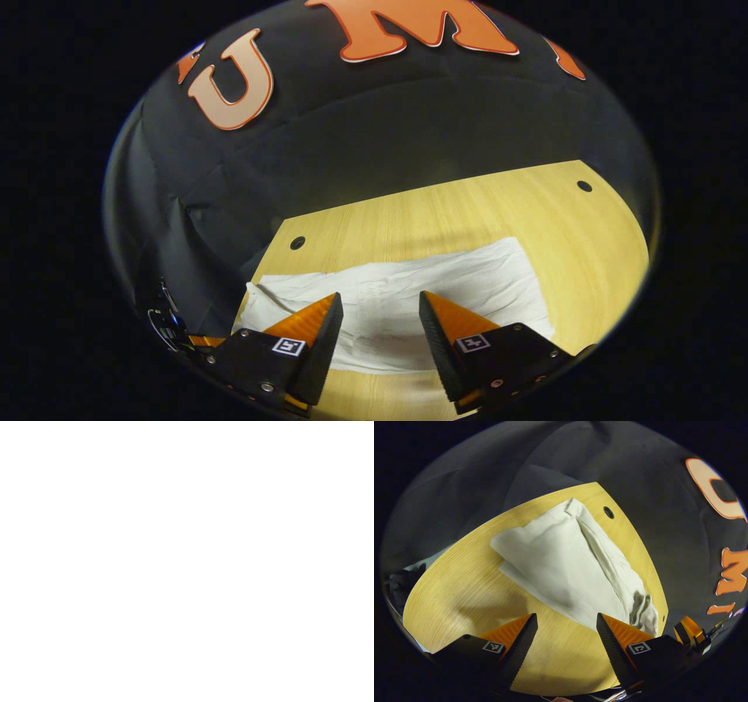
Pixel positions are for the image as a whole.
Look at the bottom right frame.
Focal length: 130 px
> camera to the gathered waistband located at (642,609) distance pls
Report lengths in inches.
About 12.0 inches
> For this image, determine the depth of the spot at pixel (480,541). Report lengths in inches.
About 6.5 inches
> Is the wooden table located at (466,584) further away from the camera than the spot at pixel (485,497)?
No
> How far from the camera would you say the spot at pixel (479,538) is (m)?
About 0.163 metres
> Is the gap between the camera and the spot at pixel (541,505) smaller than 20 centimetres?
No
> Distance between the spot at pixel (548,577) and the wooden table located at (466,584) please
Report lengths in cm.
About 12.9 centimetres
